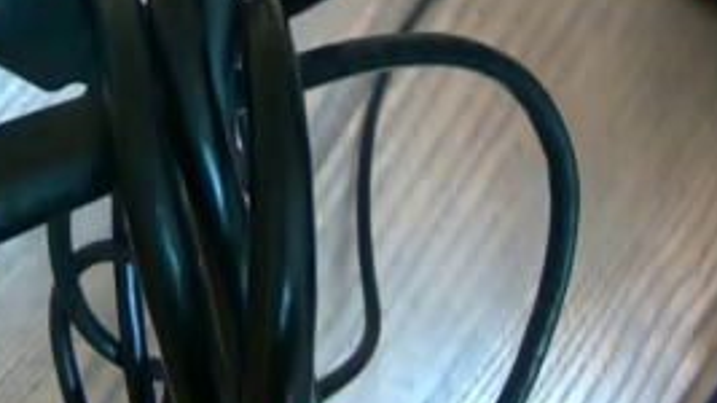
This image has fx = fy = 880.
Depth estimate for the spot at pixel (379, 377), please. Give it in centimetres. approx. 32.8 centimetres
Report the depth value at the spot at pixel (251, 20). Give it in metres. approx. 0.098 metres
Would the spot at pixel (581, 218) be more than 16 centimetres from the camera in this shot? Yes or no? yes
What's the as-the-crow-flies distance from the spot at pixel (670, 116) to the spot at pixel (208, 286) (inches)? approx. 12.5 inches
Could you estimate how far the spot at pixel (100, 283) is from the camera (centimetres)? approx. 29.7 centimetres
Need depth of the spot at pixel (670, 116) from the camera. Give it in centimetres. approx. 36.9 centimetres
